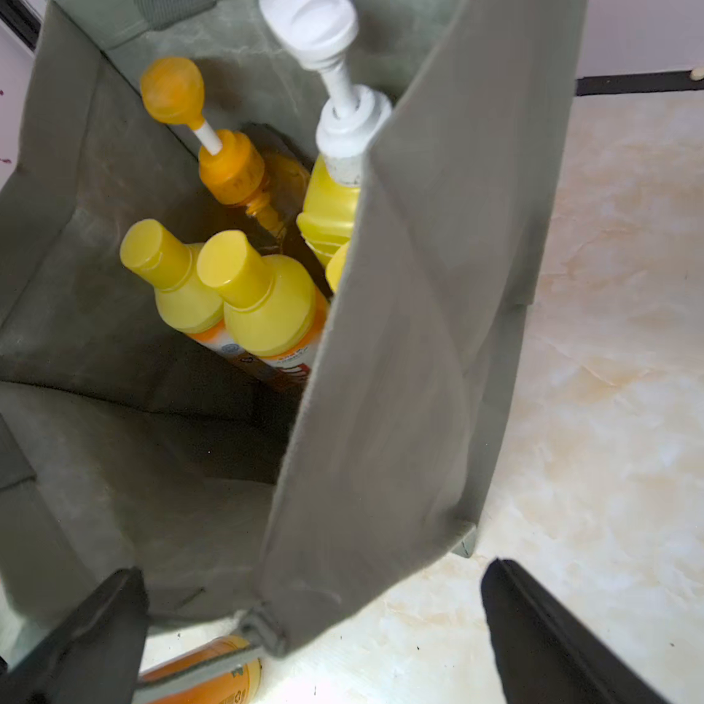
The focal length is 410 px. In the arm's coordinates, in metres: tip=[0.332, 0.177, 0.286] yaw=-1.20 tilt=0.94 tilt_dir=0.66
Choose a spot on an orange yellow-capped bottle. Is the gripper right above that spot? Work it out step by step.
Orange yellow-capped bottle: pixel (276, 305)
Going straight down, the gripper lands at: (440, 566)
Gap right in the picture ≈ -0.047 m
Gap up in the picture ≈ 0.114 m
Picture right, in the arm's axes = (cos(yaw), sin(yaw)) = (cos(-1.20), sin(-1.20)) = (0.362, -0.932)
Picture up, in the arm's axes = (-sin(yaw), cos(yaw)) = (0.932, 0.362)
Move = gap right × picture right + gap up × picture up = -0.047 × (0.362, -0.932) + 0.114 × (0.932, 0.362) = (0.089, 0.085) m
New position = tip + move = (0.332, 0.177) + (0.089, 0.085) = (0.421, 0.262) m
Length of the move = √(0.089² + 0.085²) = 0.123 m
Lined up (within 0.02 m)? 0.123 ≥ 0.02, so no
